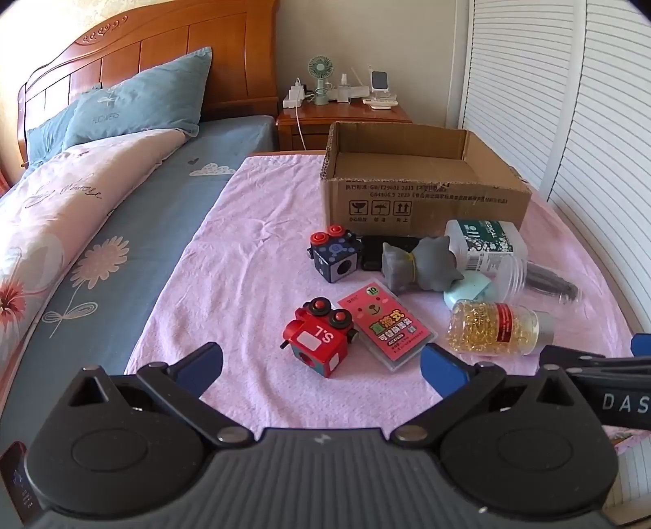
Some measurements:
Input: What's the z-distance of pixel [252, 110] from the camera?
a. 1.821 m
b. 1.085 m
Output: b.
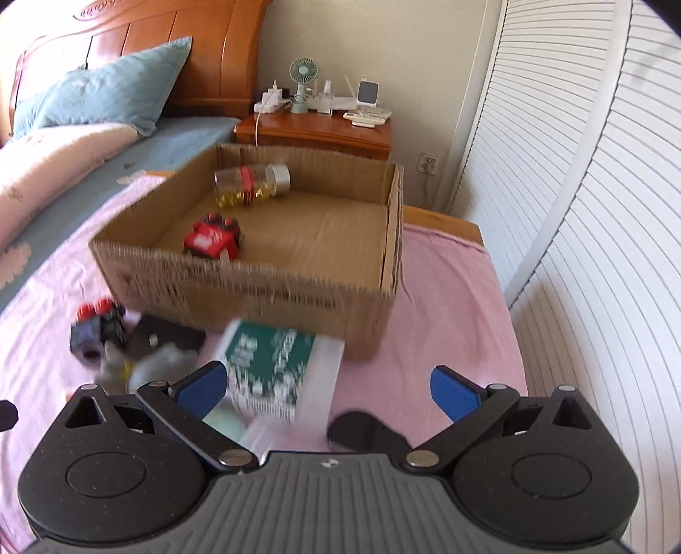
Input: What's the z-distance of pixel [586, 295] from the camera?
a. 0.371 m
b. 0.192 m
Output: a.
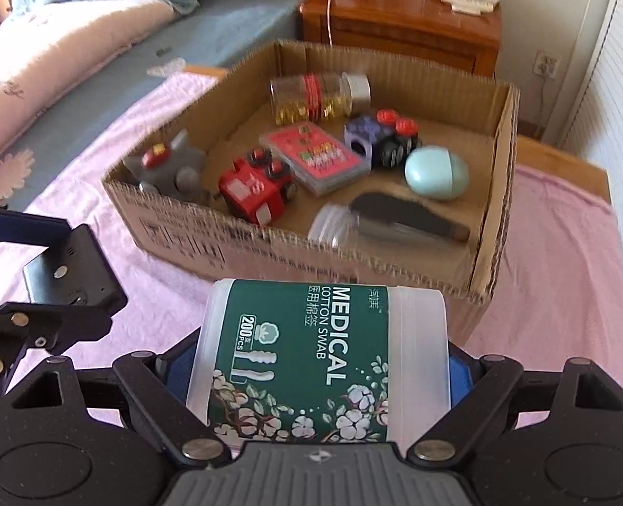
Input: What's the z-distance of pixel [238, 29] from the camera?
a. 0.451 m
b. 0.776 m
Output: b.
